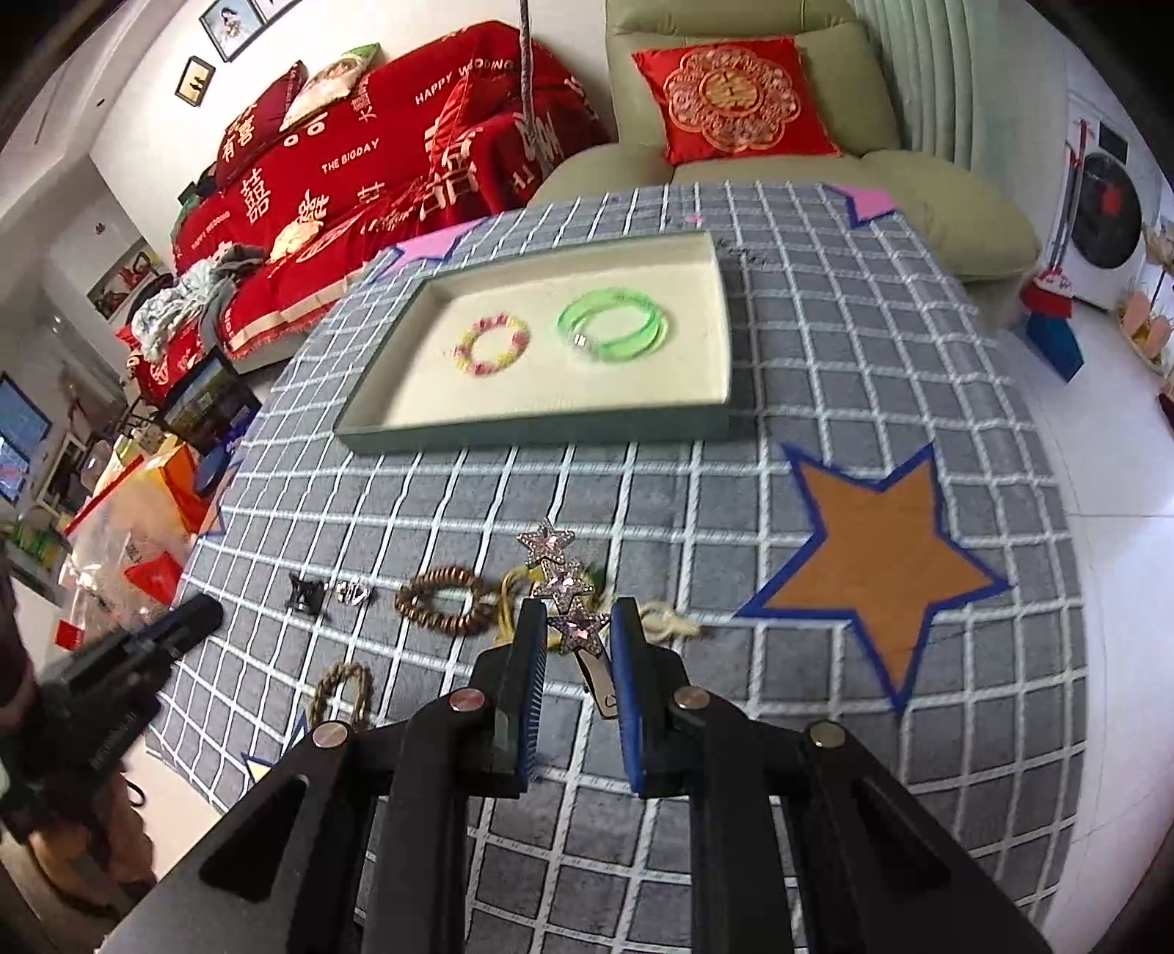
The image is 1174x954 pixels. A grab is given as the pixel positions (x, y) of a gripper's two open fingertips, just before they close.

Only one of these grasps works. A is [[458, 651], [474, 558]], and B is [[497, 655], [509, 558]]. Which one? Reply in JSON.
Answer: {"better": "A", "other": "slips"}

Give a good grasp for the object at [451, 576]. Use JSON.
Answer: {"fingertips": [[449, 666], [454, 545]]}

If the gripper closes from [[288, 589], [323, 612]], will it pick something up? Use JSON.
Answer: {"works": true}

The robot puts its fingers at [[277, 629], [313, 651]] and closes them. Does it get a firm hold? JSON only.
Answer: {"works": false, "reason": "misses"}

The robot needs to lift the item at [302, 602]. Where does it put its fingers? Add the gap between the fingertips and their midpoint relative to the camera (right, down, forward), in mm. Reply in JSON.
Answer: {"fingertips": [[301, 620], [313, 572]], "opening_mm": 37, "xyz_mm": [-191, 67, 277]}

